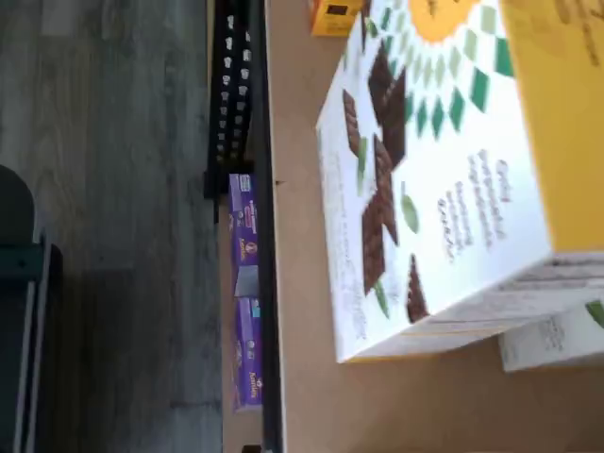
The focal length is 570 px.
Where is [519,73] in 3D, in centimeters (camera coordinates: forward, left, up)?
(13.1, -4.8, 3.7)

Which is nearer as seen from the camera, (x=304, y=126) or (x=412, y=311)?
(x=412, y=311)

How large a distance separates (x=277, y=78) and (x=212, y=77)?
1.324 ft

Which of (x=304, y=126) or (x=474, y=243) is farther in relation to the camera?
(x=304, y=126)

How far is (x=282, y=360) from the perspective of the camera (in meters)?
0.29

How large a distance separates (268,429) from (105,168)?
0.85 meters

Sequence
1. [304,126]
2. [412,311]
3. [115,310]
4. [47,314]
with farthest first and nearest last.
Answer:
[115,310] → [47,314] → [304,126] → [412,311]

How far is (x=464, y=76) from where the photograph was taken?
15.3cm

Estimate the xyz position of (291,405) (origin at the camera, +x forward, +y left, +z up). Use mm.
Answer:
(287, 10, -85)

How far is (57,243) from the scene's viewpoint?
3.284ft

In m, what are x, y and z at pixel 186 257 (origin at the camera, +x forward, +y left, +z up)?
(1.035, 0.225, -0.037)

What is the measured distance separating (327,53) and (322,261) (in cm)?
13.9

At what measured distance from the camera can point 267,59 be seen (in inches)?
14.08

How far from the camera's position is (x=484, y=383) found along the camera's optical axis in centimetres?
31.0

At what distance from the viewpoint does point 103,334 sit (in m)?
0.96

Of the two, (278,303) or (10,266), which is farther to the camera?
(10,266)

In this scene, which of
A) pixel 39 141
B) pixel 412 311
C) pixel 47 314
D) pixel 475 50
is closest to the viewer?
pixel 475 50

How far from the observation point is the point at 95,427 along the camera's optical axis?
0.91 metres

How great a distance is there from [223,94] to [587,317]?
604mm

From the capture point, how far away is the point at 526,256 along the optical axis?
128 millimetres

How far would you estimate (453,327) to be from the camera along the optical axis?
203 mm

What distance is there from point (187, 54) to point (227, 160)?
0.39 m

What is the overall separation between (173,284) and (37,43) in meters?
0.56
